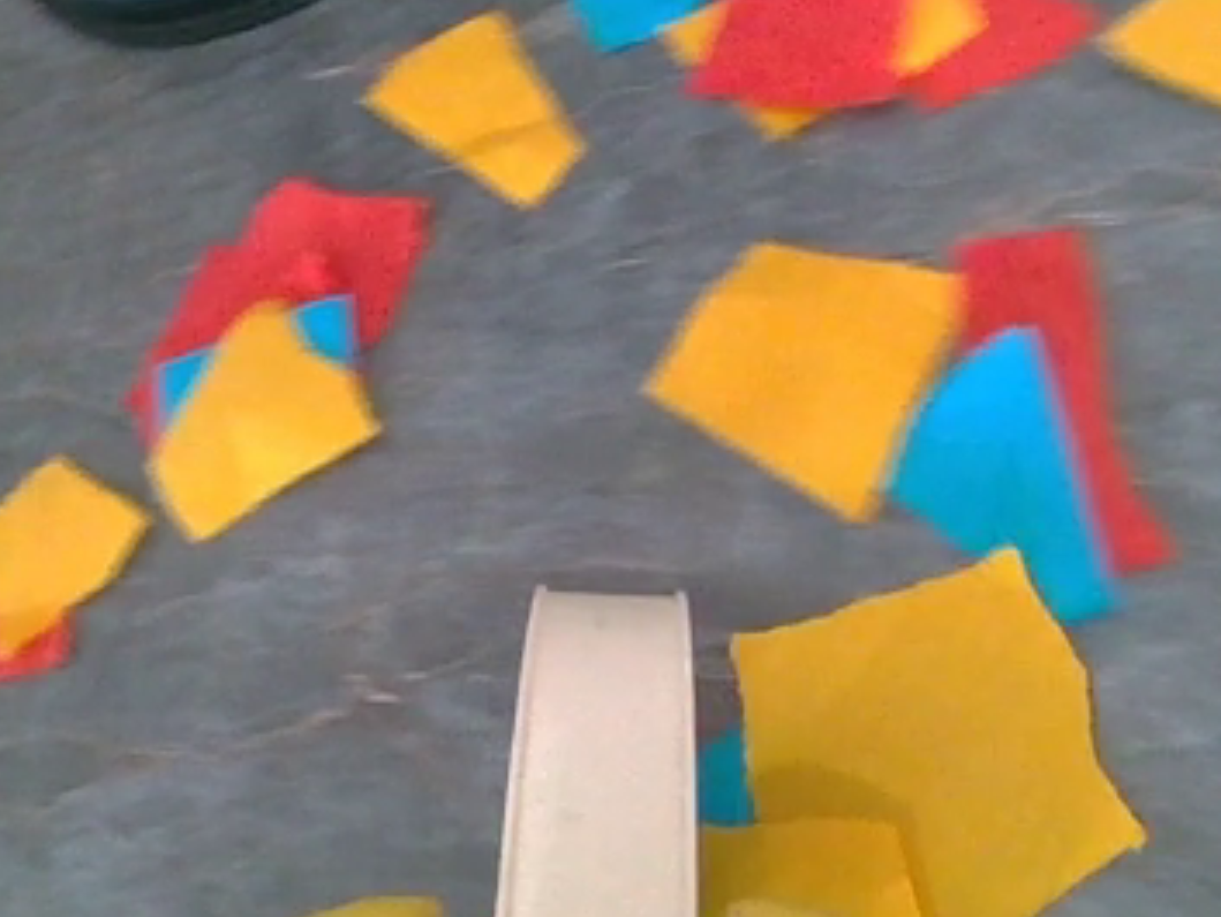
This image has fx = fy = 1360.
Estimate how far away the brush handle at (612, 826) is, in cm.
15.4
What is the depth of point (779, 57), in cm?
28.7
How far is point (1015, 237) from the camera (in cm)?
25.1
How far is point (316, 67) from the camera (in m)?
0.355
